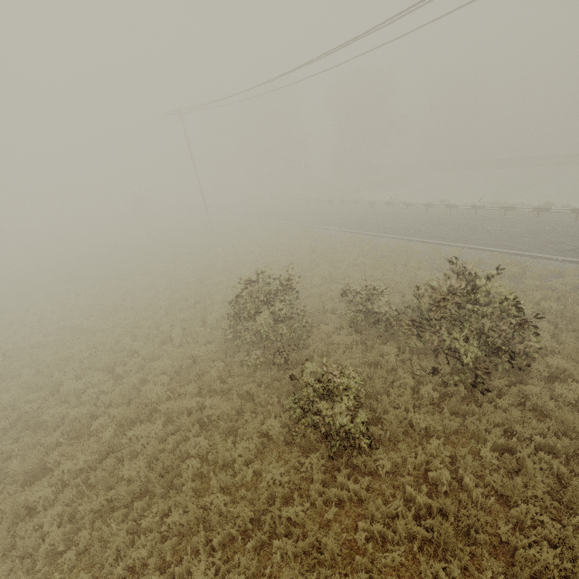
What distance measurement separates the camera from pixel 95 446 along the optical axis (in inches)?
316

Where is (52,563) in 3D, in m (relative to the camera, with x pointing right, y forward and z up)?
(-5.02, 6.14, -5.80)

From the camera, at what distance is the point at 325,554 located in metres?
5.33

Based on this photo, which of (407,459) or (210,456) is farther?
(210,456)

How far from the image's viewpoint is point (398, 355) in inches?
408

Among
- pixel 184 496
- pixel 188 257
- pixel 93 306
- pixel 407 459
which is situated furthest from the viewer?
pixel 188 257

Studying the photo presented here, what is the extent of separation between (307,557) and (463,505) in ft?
11.1

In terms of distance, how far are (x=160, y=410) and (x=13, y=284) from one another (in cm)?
2400

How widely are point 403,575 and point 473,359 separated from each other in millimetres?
4859

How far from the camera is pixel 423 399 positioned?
8078 mm

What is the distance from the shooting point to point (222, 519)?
612 cm

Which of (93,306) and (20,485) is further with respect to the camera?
(93,306)

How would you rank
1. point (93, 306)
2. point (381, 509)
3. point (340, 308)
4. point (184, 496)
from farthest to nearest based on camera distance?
point (93, 306) → point (340, 308) → point (184, 496) → point (381, 509)

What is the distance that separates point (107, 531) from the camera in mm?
6195

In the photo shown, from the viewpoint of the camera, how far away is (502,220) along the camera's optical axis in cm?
2081

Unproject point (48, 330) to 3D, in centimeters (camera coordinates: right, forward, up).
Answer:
(-1305, 1567, -223)

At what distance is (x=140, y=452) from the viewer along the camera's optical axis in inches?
310

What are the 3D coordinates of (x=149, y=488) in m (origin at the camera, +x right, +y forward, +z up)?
(-3.45, 7.15, -4.90)

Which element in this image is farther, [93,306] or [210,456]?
[93,306]

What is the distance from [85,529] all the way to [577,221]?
91.9 feet

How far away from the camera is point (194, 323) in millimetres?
14094

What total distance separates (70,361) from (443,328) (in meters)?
14.5
